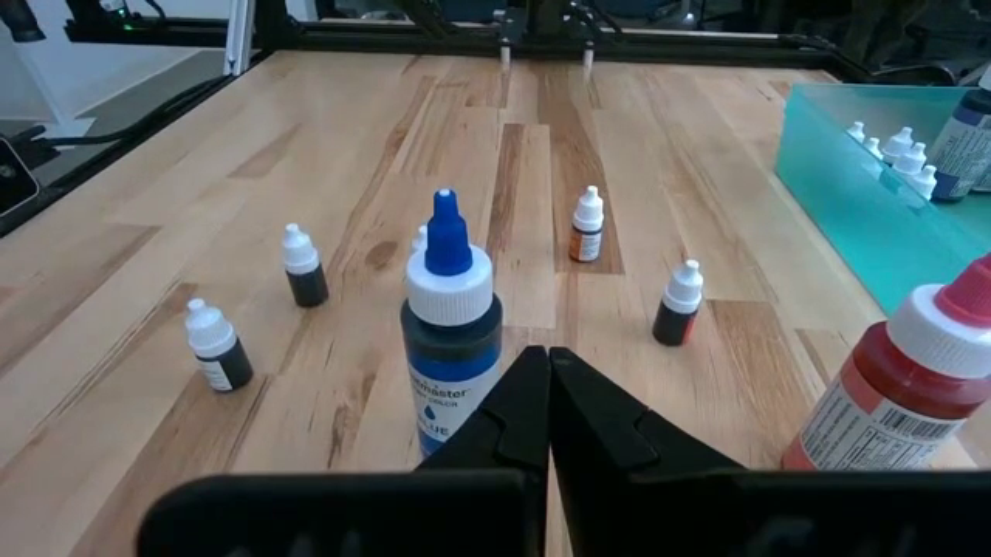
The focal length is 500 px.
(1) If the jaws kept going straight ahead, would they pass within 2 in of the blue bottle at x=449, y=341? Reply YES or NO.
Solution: YES
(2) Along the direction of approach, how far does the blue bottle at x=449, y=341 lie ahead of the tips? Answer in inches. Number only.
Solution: 1.8
